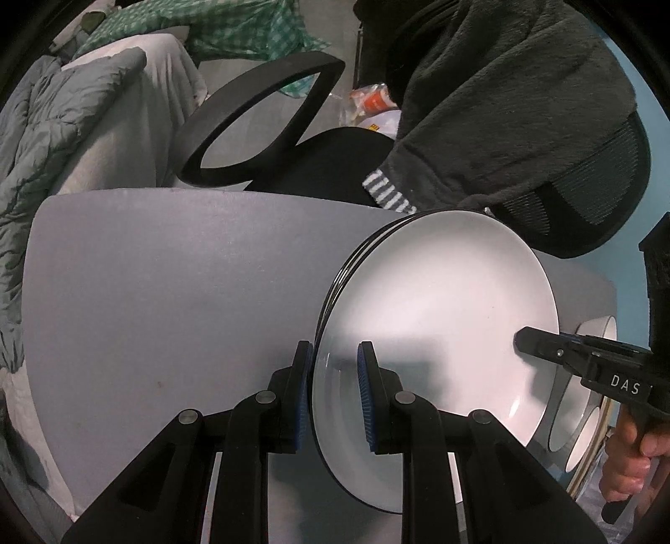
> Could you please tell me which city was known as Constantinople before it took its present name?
Istanbul, in present-day Turkey, was formerly known as Constantinople.
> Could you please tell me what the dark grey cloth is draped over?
A black office chair
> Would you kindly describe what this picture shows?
A black two-fingered gripper is positioned over the rim of a white, dark-edged round dish on a grey table, with a hand holding another black tool at the right and a chair and bedding in the background.
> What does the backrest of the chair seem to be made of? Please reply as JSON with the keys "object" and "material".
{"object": "chair backrest", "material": "black mesh"}
> In this picture, how far from the camera is the plate @ (439, 318) (cm)?
14.0 cm
